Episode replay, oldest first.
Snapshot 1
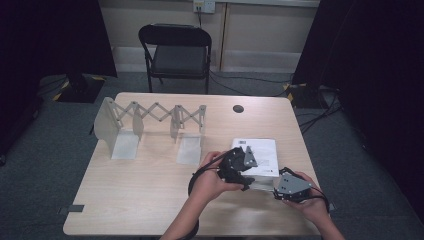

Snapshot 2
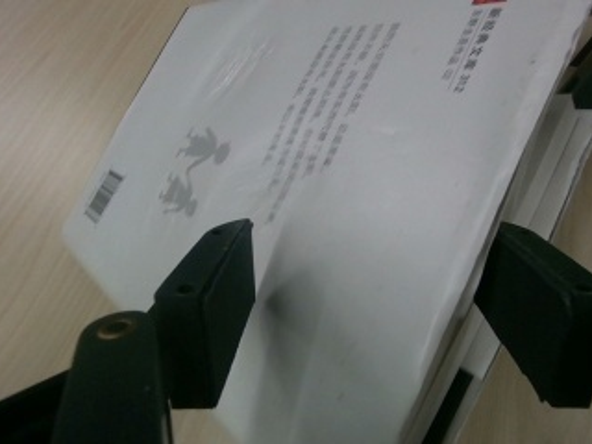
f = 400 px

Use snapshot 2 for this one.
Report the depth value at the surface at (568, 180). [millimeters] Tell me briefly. Depth: 141 millimeters.
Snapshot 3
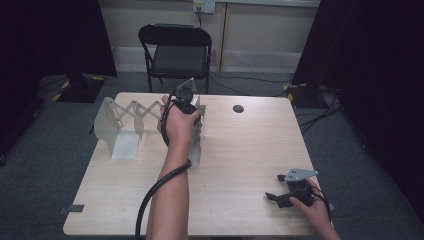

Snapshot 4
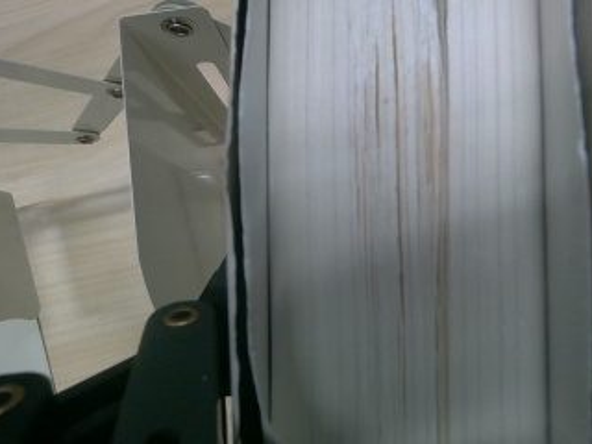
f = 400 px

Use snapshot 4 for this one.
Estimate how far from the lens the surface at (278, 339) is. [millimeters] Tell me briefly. 66 millimeters from the camera.
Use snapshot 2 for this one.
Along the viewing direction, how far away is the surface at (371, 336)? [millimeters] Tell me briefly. The camera is 92 millimeters from the surface at (371, 336).
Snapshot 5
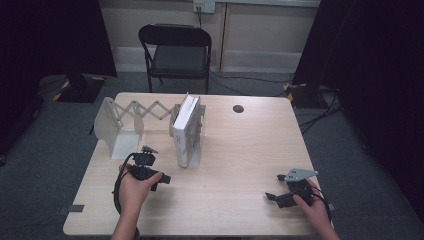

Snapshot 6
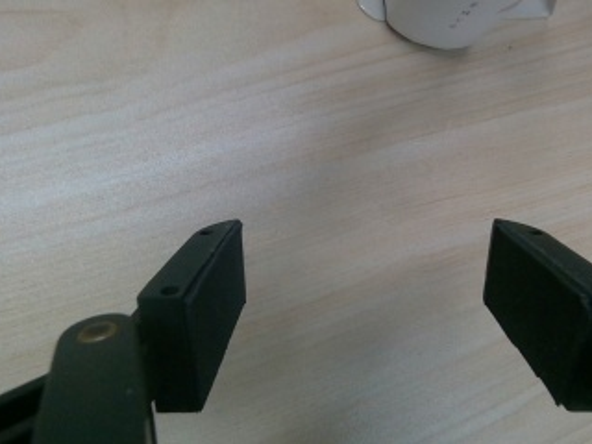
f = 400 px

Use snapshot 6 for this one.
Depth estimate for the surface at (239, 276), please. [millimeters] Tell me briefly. Close to 99 millimeters.
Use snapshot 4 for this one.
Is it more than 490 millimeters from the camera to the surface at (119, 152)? no
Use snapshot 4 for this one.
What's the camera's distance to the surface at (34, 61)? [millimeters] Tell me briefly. 280 millimeters, roughly.
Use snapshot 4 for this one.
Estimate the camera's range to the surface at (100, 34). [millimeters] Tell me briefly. 279 millimeters, roughly.
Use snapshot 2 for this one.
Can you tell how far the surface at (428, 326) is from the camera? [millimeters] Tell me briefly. Its depth is about 83 millimeters.
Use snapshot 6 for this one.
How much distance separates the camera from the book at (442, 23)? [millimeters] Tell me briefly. Estimated at 134 millimeters.
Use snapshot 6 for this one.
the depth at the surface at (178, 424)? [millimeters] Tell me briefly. That's 127 millimeters.
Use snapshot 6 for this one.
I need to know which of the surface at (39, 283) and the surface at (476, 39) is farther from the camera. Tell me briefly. My answer is the surface at (476, 39).
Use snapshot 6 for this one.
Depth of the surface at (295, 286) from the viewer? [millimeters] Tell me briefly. 136 millimeters.
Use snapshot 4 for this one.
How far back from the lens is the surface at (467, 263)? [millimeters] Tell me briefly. Maybe 60 millimeters.
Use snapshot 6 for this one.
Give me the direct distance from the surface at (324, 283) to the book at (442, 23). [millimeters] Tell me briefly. My estimate is 99 millimeters.
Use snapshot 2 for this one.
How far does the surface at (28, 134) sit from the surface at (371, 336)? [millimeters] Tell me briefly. Around 323 millimeters.
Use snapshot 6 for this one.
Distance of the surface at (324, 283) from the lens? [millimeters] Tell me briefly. 138 millimeters, roughly.
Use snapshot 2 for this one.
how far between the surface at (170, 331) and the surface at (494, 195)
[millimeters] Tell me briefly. My estimate is 69 millimeters.
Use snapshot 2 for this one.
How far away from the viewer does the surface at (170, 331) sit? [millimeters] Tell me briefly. Close to 73 millimeters.
